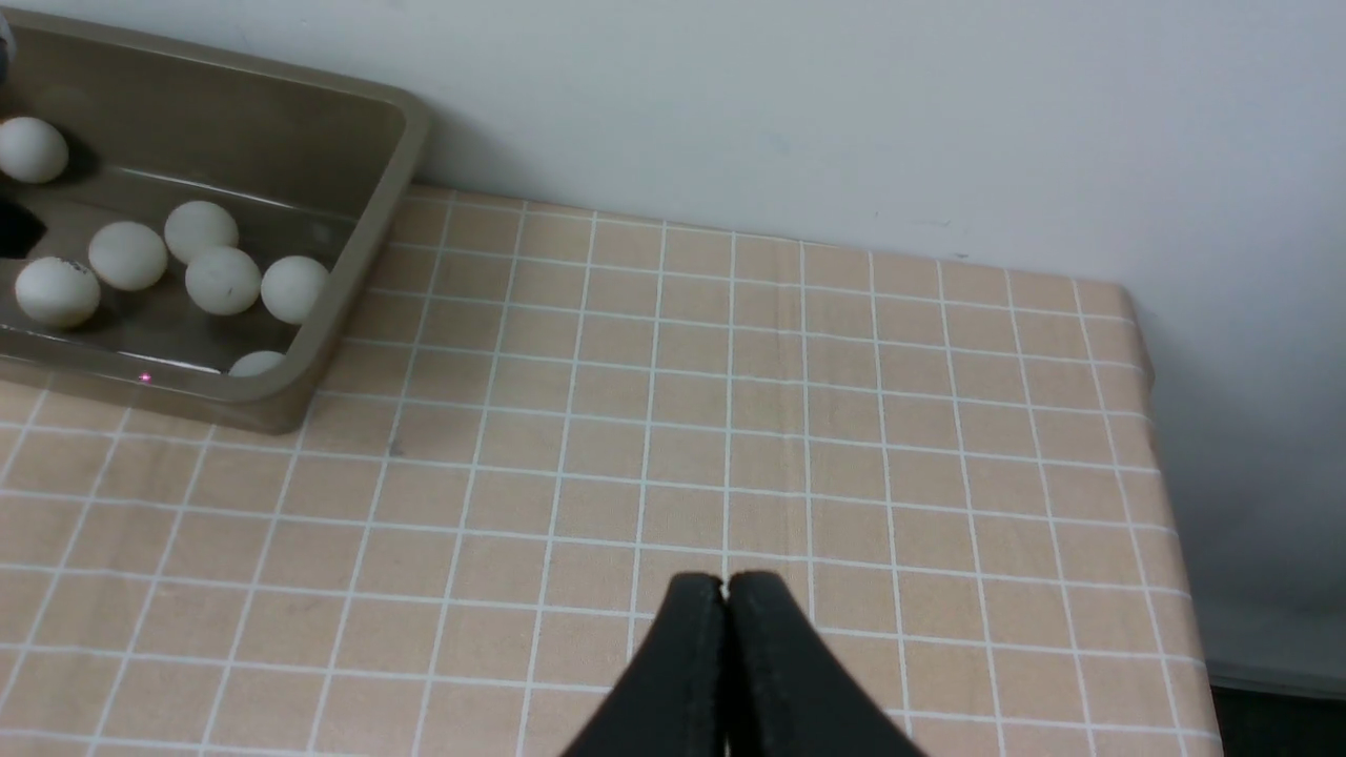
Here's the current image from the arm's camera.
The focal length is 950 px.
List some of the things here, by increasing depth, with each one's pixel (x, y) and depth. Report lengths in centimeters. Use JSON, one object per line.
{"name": "white ball", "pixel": [261, 362], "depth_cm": 52.4}
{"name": "white ball", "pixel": [55, 292], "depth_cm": 53.2}
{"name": "white ball", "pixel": [222, 281], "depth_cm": 54.2}
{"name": "white ball", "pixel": [128, 256], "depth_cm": 54.3}
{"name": "white ball", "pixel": [290, 288], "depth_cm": 54.5}
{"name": "white ball", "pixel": [194, 227], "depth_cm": 55.4}
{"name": "white ball", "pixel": [32, 150], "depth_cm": 58.5}
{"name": "brown tray", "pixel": [320, 165], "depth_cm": 59.8}

